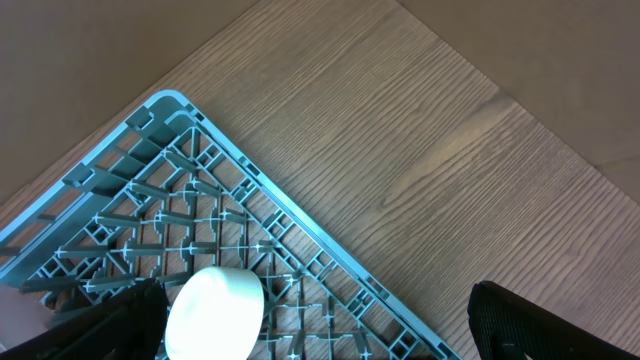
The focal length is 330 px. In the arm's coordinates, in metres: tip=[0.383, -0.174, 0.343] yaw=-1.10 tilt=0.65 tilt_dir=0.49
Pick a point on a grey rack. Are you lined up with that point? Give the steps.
Grey rack: pixel (78, 249)
Where the gripper would land if lowered straight down: (320, 261)
Error right in the image ≈ -0.294 m
Error up in the image ≈ 0.011 m
Image right, in the arm's axes = (cos(yaw), sin(yaw)) = (cos(-1.10), sin(-1.10)) = (0.454, -0.891)
Image up, in the arm's axes = (-sin(yaw), cos(yaw)) = (0.891, 0.454)
Move = error right × image right + error up × image up = -0.294 × (0.454, -0.891) + 0.011 × (0.891, 0.454) = (-0.124, 0.267) m
Target = tip + move = (0.383, -0.174) + (-0.124, 0.267) = (0.259, 0.093) m
Distance to move = √((-0.124)² + 0.267²) = 0.294 m
Lined up (within 0.02 m)? 0.294 ≥ 0.02, so no
